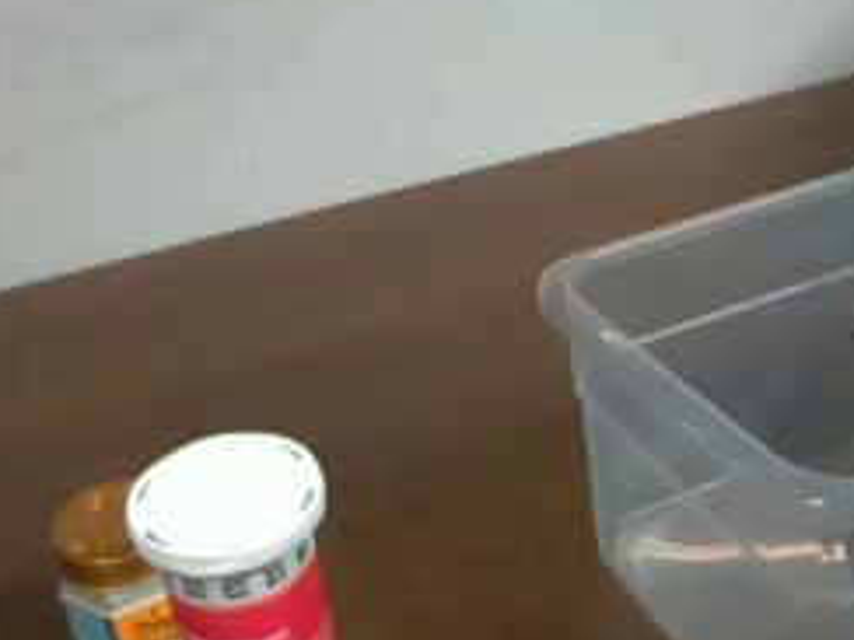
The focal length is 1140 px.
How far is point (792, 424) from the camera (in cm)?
38.0
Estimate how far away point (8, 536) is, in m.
0.425
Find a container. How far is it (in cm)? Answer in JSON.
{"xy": [820, 540], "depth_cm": 24.2}
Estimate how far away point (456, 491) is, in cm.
40.9
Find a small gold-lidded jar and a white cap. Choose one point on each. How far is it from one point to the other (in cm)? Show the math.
Small gold-lidded jar: at (113, 589), depth ~ 33.1 cm
White cap: at (229, 498), depth ~ 18.4 cm
Difference across the image ~ 7.2 cm
Depth difference = 33.1 - 18.4 = 14.7 cm
Distance = sqrt(difference across the image**2 + depth difference**2) = sqrt(7.2**2 + 14.7**2) = 16.4 cm
